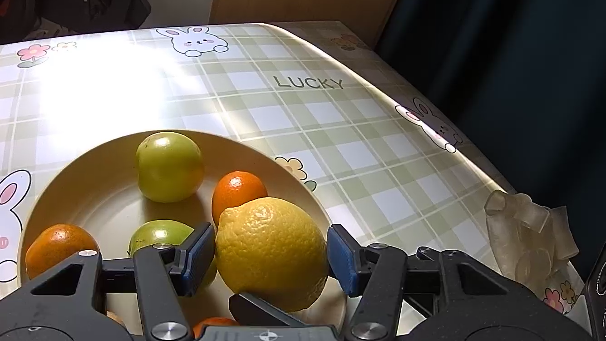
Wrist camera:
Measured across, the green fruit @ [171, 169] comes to 4 cm.
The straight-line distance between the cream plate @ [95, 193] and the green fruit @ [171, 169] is 6 cm.
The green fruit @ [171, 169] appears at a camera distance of 20 cm.
